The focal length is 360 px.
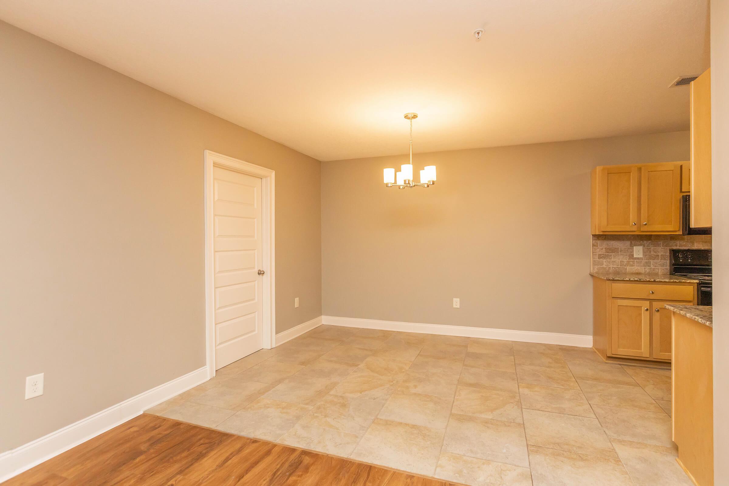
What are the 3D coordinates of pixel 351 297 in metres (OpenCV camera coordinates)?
(-0.19, 0.82, 5.40)

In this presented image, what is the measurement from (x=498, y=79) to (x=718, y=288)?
191 cm

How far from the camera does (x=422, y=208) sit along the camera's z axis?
504 cm

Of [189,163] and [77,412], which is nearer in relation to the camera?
[77,412]

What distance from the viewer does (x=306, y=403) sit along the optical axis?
2.84m

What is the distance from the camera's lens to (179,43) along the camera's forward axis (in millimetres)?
2223

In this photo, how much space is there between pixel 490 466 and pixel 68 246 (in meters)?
2.88

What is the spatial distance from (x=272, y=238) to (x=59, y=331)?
90.0 inches

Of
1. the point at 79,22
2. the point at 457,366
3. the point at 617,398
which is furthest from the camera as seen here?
the point at 457,366

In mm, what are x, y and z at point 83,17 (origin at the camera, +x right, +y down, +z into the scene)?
(-1521, -1224, 1960)

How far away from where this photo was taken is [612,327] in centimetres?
371

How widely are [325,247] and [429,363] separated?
8.14 ft

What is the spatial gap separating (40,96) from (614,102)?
14.0ft

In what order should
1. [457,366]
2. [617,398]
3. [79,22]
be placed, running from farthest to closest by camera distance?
1. [457,366]
2. [617,398]
3. [79,22]

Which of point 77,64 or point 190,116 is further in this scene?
point 190,116

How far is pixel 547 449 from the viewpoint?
2.21m

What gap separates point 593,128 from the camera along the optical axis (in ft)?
12.8

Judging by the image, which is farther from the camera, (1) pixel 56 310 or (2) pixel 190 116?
(2) pixel 190 116

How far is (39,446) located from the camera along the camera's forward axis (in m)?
2.12

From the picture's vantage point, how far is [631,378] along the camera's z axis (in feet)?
10.9

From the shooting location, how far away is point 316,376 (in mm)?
3420

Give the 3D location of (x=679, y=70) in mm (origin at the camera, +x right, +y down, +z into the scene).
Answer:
(2258, -1242, 2596)

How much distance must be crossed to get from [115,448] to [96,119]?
7.05 feet
